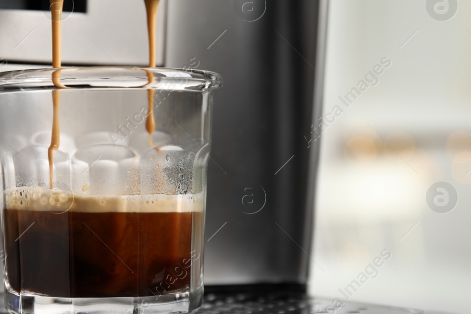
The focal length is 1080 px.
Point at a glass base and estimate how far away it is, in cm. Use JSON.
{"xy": [103, 310], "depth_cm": 35.1}
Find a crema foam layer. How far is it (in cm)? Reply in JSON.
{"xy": [99, 202], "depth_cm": 35.3}
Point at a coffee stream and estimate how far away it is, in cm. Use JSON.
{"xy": [55, 18], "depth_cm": 38.1}
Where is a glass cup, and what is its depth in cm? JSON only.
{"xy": [103, 194], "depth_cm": 35.5}
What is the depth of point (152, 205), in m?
0.359
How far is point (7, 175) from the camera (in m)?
0.374
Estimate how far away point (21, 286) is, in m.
0.362
